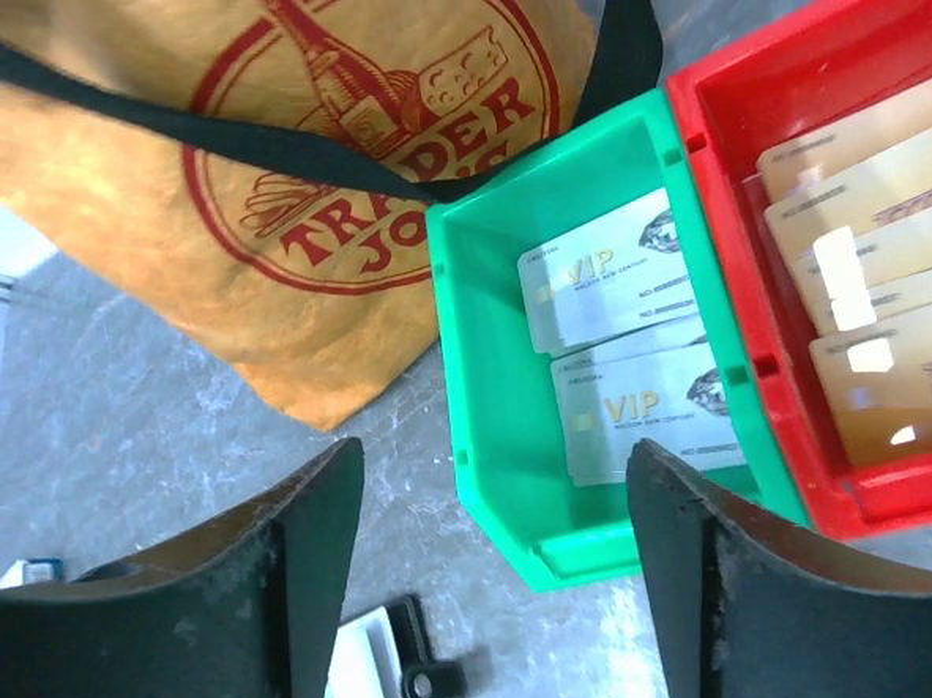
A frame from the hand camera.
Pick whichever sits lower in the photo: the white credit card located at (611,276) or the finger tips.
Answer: The finger tips
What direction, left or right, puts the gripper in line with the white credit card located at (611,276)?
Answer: Right
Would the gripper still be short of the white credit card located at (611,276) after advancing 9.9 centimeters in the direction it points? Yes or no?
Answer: Yes
